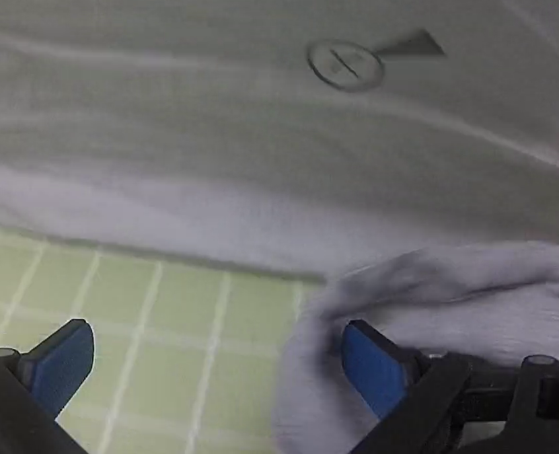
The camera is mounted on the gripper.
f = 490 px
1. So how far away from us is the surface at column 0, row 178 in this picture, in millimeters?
264 mm
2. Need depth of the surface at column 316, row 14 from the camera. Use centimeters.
15.7 cm
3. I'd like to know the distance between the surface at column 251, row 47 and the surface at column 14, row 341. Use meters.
0.187 m
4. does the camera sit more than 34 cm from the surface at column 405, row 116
no
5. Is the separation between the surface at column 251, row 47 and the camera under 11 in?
yes
